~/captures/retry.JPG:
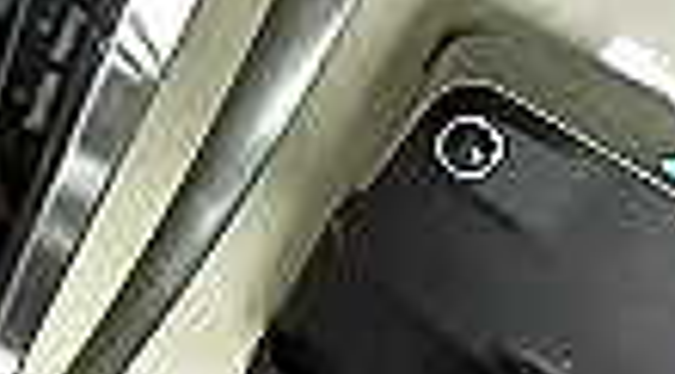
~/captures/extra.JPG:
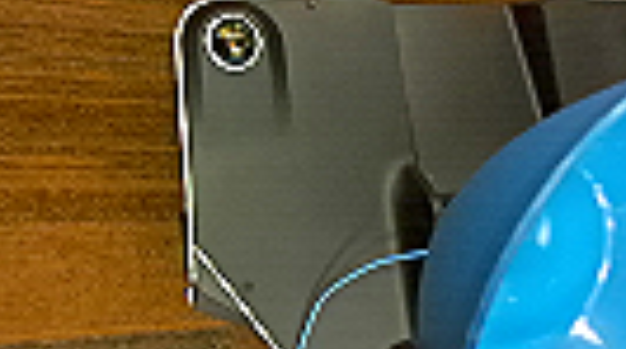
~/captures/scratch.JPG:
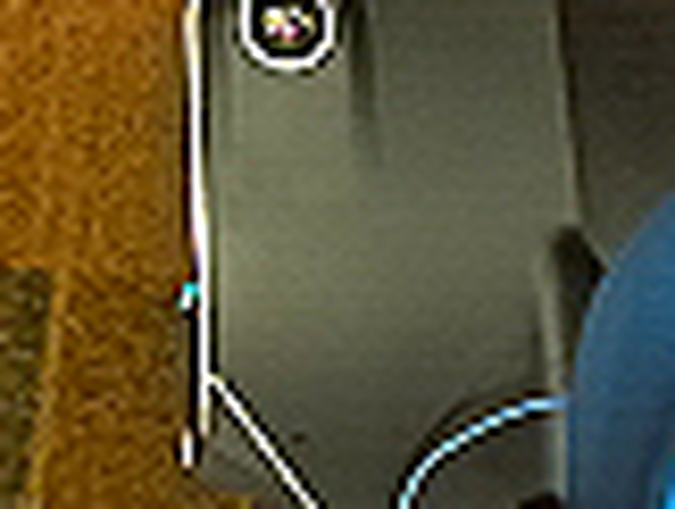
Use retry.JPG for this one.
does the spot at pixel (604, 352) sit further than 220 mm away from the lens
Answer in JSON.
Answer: {"result": true}
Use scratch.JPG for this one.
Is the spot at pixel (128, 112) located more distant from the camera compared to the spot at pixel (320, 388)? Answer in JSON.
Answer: {"result": true}
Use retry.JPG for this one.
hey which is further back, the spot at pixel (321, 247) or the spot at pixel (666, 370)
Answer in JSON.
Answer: {"result": "spot at pixel (321, 247)"}
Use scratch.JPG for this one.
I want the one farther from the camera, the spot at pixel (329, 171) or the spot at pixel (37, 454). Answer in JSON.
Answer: {"result": "spot at pixel (37, 454)"}
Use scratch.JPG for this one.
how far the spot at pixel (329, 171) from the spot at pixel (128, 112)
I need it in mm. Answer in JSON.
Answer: {"result_mm": 322}
